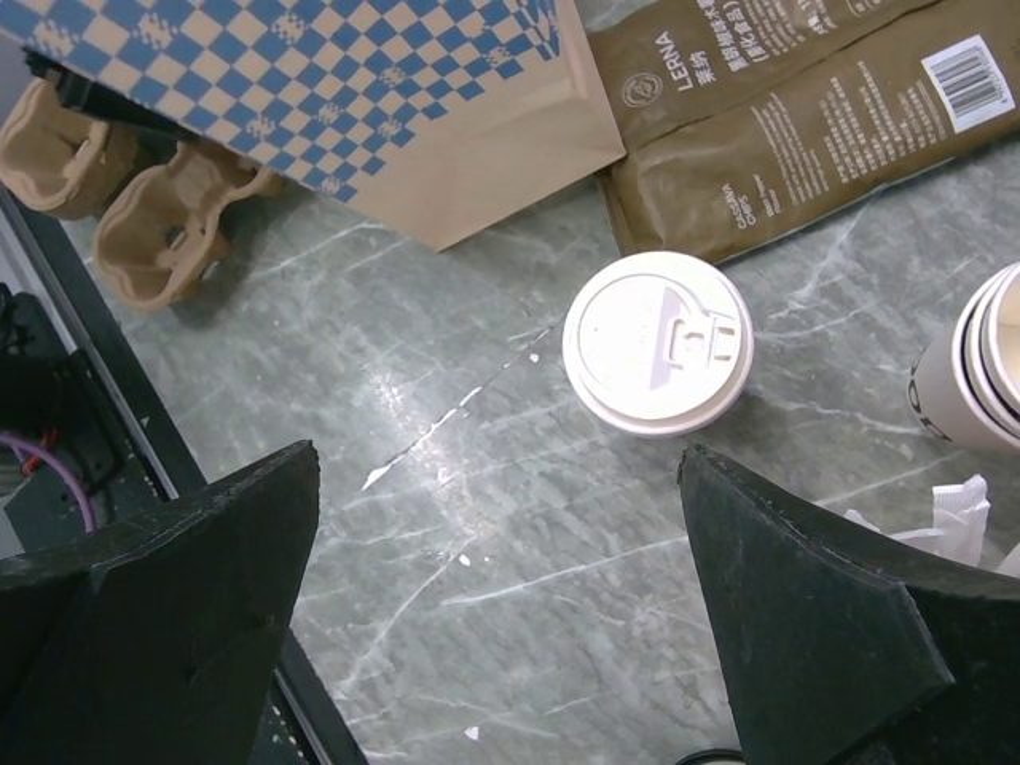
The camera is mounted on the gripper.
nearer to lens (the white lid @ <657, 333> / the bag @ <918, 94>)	the white lid
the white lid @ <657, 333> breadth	8.7 cm
